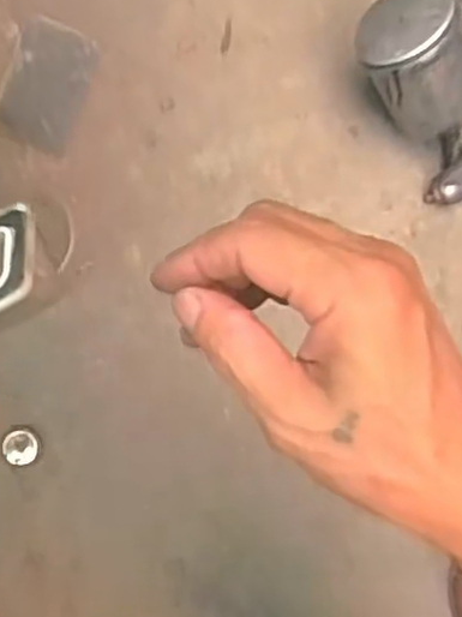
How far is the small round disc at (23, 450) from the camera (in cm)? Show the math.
Edge pixels: (20, 426), (20, 468)
True size ≈ 3.6 cm
Apparent size = 468 - 426 = 42 px
Focal length ≈ 810 px
Depth = focal length * true size / apparent size = 810 * 3.6 / 42 = 69.4 cm
